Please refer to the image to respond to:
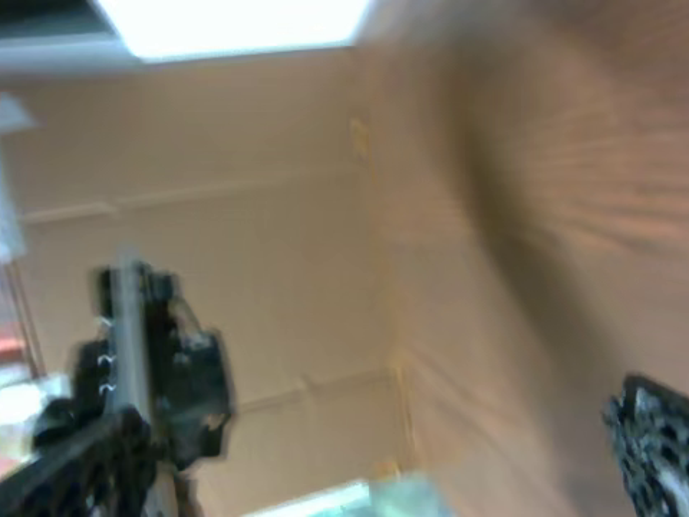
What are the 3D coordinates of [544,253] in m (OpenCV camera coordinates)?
(0.159, -0.004, 0.362)

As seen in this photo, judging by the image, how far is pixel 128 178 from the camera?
2.491 ft

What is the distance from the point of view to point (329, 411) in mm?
850

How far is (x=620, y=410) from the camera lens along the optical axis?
0.083 m

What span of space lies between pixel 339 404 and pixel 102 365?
590 millimetres

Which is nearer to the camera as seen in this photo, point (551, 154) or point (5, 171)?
point (551, 154)

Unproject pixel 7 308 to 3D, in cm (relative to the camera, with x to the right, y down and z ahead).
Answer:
(-53.0, 7.8, 75.1)

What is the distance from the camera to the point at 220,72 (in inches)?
30.17

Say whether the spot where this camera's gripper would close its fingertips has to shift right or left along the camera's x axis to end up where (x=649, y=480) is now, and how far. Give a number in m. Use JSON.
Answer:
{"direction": "right", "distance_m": 0.044}

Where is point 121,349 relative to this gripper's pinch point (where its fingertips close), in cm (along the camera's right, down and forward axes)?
(-12.8, 1.6, 16.9)

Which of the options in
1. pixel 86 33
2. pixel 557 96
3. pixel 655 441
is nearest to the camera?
pixel 655 441

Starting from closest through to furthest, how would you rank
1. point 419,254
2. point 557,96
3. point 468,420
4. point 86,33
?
point 557,96
point 468,420
point 419,254
point 86,33

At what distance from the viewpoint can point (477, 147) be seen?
435mm

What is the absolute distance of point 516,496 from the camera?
49.8 cm

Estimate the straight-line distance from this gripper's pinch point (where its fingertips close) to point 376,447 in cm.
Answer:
84.7

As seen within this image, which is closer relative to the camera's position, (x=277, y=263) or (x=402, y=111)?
(x=402, y=111)

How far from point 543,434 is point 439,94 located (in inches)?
13.90

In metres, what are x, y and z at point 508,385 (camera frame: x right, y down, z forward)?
(0.168, 0.129, 0.467)

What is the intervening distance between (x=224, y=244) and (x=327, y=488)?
490mm

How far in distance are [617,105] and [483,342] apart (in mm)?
302

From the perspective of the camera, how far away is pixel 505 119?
37.7 cm

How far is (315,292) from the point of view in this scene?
0.823m

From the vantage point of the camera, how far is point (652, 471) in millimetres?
70

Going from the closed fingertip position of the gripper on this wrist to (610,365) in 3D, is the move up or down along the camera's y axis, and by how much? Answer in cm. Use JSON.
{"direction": "down", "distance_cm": 3.9}

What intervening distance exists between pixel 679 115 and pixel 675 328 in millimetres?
116

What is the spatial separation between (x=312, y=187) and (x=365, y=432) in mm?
462

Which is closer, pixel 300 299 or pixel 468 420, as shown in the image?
pixel 468 420
